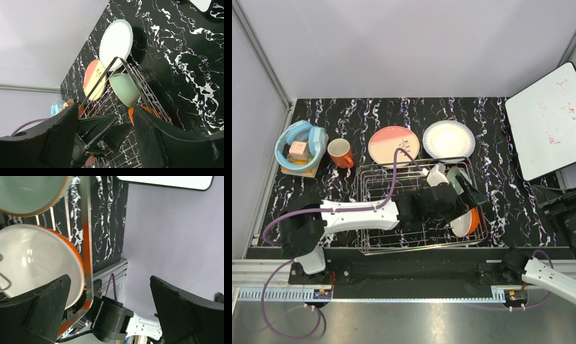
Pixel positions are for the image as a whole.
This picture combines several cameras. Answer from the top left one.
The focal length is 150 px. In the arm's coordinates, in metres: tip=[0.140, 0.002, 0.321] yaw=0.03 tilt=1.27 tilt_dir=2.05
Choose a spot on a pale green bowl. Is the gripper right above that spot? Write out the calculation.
Pale green bowl: at (125, 87)
Going straight down, the gripper lands at: (219, 109)
Gap right in the picture ≈ -0.175 m
Gap up in the picture ≈ 0.065 m
Picture right, in the arm's axes = (cos(yaw), sin(yaw)) = (cos(0.03), sin(0.03)) = (1.000, 0.030)
Picture up, in the arm's axes = (-sin(yaw), cos(yaw)) = (-0.030, 1.000)
Move = gap right · picture right + gap up · picture up = -0.175 · (1.000, 0.030) + 0.065 · (-0.030, 1.000) = (-0.177, 0.060) m
Goal = tip + move = (0.140, 0.002) + (-0.177, 0.060) = (-0.037, 0.062) m
Distance to move = √((-0.177)² + 0.060²) = 0.187 m
Lined up (within 0.02 m)? 0.187 ≥ 0.02, so no
